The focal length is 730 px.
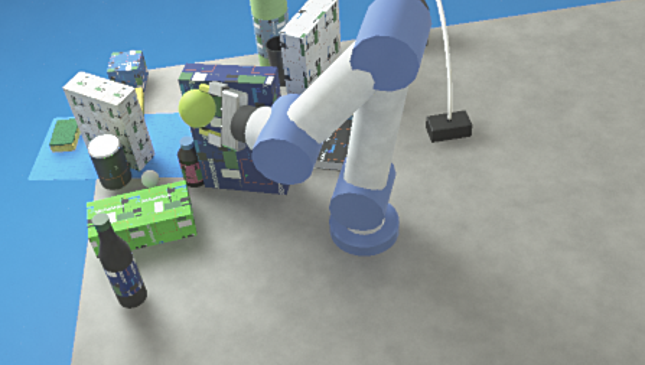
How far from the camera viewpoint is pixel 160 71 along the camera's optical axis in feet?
6.287

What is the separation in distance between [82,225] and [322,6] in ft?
4.940

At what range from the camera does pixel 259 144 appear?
1.172m

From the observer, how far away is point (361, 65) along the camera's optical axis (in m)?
1.125

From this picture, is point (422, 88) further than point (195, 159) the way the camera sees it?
Yes

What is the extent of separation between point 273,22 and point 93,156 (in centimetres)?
55.1

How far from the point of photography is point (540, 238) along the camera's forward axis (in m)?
1.455

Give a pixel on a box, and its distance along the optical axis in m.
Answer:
[310, 42], 1.649 m

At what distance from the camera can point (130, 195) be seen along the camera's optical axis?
1508 mm

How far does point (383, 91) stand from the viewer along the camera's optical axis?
3.848 feet

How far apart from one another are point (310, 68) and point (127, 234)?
1.868 ft

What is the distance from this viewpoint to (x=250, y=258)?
145.8 cm

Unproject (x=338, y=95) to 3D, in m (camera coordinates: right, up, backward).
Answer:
(0.023, 0.134, -1.150)

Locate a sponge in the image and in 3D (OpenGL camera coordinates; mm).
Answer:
(65, 136), at (-621, 113, -1716)

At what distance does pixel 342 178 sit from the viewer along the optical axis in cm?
138.1

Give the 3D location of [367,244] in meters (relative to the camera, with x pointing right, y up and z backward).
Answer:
(0.084, -0.118, -1.423)

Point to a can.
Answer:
[110,162]

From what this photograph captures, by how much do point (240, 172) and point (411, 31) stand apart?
574 mm
